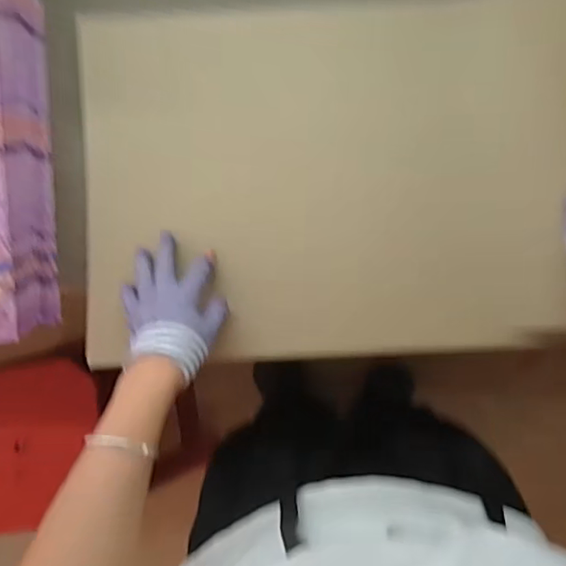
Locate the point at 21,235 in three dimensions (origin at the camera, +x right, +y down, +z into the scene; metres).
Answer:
(-0.272, -0.050, 0.625)

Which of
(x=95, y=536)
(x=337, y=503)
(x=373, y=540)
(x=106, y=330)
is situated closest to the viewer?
(x=373, y=540)

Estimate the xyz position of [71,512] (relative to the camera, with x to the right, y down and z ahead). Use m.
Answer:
(-0.151, 0.172, 0.420)

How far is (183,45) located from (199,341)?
0.356m

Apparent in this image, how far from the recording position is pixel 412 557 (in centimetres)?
31.8

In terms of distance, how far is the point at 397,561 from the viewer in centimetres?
31.5

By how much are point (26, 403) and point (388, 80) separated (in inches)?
32.03

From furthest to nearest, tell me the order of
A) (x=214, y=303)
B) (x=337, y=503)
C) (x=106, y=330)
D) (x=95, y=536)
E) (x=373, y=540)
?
(x=106, y=330), (x=214, y=303), (x=337, y=503), (x=95, y=536), (x=373, y=540)

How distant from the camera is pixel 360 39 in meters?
0.657

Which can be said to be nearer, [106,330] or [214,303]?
[214,303]

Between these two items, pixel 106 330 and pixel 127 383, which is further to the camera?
pixel 106 330

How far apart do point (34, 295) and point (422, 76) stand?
511mm

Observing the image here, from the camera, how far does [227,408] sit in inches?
53.71

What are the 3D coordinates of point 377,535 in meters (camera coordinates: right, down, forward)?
(0.074, 0.193, 0.385)

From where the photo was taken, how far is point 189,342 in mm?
512

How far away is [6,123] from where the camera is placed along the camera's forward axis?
24.46 inches

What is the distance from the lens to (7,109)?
0.626 metres

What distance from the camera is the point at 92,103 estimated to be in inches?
24.44

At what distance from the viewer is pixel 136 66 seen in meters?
0.618

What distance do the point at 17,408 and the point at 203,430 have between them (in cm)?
45.2

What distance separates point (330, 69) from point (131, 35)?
0.225 metres

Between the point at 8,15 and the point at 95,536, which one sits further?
the point at 8,15

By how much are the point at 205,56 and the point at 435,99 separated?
273 millimetres
